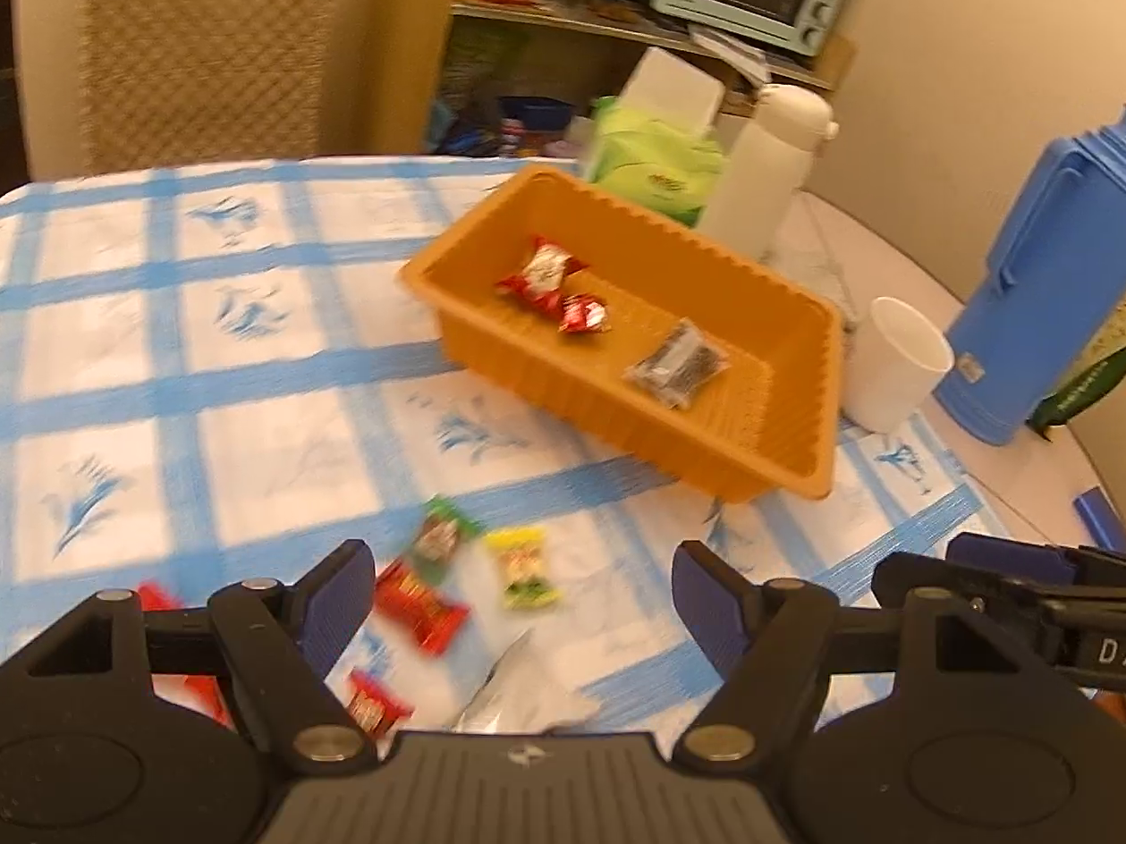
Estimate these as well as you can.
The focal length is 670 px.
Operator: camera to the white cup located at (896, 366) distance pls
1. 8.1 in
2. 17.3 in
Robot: 2
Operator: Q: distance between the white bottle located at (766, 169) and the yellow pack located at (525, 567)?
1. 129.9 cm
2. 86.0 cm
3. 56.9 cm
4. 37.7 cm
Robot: 4
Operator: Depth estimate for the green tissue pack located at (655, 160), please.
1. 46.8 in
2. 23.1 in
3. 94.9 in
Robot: 2
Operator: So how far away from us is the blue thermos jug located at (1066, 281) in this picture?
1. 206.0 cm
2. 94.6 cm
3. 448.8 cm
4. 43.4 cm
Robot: 4
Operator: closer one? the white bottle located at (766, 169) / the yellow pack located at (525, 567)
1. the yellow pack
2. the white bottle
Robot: 1
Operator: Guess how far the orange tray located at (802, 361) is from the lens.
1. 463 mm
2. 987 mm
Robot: 1
